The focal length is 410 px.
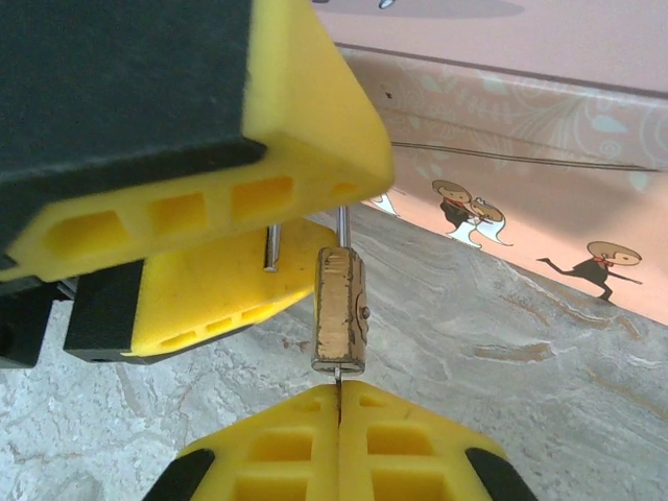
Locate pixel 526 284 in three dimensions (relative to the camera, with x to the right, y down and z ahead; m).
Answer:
(0.068, 0.012, 0.145)

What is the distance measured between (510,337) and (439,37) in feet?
0.321

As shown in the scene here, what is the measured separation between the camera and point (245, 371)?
0.541 feet

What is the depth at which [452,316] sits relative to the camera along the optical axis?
0.487 ft

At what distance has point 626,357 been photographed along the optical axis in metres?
0.124

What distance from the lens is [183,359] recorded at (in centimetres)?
17.8

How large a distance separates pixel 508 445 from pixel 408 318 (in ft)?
0.171

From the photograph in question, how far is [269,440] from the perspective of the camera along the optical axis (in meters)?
0.072

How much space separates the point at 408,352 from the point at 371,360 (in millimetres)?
14

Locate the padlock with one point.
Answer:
(340,309)

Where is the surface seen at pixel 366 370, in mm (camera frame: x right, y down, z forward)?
(11, 44, 149)

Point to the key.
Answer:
[337, 372]

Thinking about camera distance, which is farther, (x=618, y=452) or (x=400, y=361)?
(x=400, y=361)

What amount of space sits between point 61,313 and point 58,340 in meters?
0.016

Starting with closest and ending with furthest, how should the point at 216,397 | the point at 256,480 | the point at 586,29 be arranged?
the point at 256,480, the point at 586,29, the point at 216,397

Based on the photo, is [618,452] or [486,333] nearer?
[618,452]

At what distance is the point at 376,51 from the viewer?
10.0 centimetres

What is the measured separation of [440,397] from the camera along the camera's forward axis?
13.7cm

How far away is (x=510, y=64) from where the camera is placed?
0.083 metres
